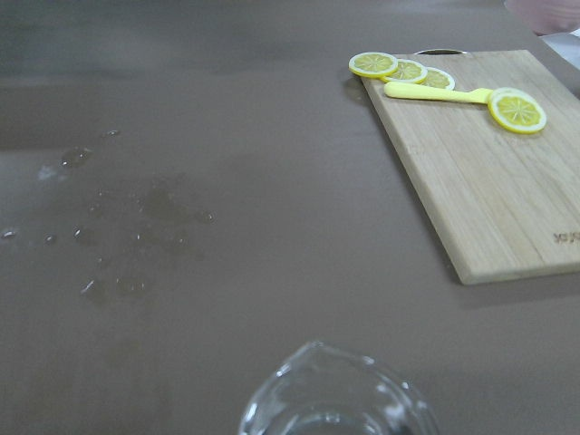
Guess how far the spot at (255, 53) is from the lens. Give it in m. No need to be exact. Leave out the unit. 0.55
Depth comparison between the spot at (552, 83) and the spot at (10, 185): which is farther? spot at (552, 83)
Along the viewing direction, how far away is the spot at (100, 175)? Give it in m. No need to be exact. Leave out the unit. 0.39
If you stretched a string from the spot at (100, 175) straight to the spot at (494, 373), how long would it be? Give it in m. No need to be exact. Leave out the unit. 0.36
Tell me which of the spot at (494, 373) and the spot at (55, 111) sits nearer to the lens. spot at (494, 373)
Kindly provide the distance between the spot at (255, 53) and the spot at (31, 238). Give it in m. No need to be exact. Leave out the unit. 0.36
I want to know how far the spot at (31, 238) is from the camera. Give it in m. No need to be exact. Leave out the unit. 0.34
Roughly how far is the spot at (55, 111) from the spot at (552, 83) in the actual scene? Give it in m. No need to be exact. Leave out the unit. 0.58
